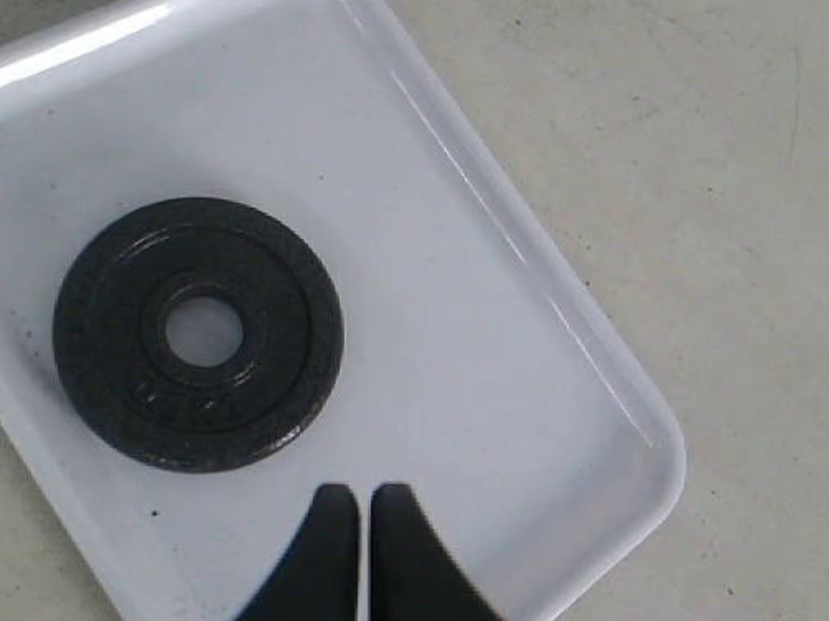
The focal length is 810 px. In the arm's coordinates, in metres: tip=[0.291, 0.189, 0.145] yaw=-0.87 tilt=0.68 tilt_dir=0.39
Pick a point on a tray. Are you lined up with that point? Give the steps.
Tray: pixel (488, 333)
Going straight down, the gripper lands at: (249, 548)
Gap right in the image ≈ 0.085 m
Gap up in the image ≈ 0.079 m
Image right, in the arm's axes = (cos(yaw), sin(yaw)) = (cos(-0.87), sin(-0.87)) = (0.645, -0.764)
Image up, in the arm's axes = (-sin(yaw), cos(yaw)) = (0.764, 0.645)
Move = gap right × image right + gap up × image up = 0.085 × (0.645, -0.764) + 0.079 × (0.764, 0.645) = (0.115, -0.014) m
New position = tip + move = (0.291, 0.189) + (0.115, -0.014) = (0.406, 0.175) m
Distance to move = √(0.115² + (-0.014)²) = 0.116 m
Lined up (within 0.02 m)? 0.116 ≥ 0.02, so no
